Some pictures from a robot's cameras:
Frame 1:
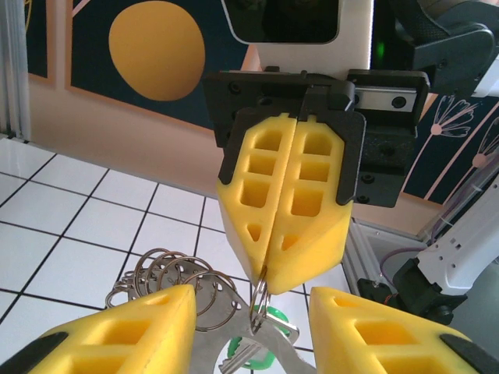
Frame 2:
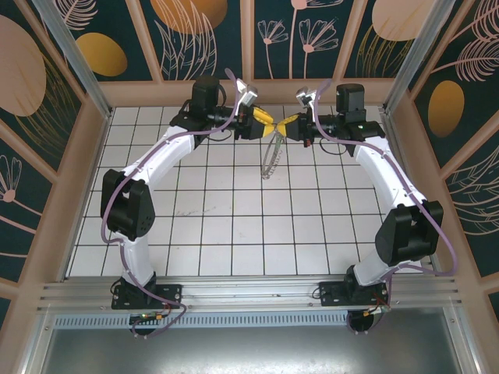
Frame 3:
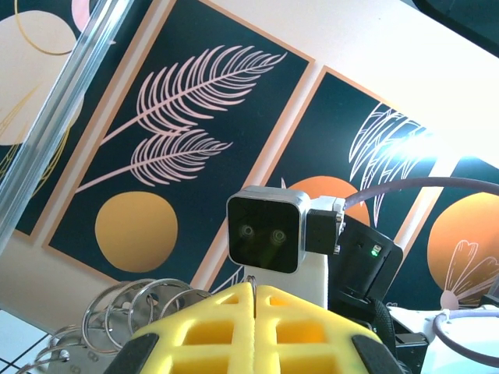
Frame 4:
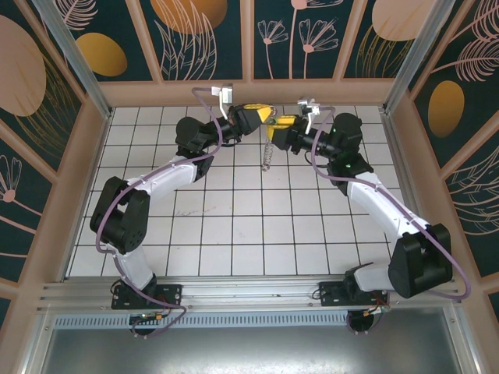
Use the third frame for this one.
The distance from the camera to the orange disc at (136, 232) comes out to 0.662 m.
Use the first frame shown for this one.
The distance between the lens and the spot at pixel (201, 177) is 0.722 m.
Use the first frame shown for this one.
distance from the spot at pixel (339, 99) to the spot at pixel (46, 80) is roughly 0.664 m
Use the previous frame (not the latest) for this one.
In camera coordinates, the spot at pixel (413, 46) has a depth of 0.656 m.
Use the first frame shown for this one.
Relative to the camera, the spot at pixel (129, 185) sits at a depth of 0.598 m.
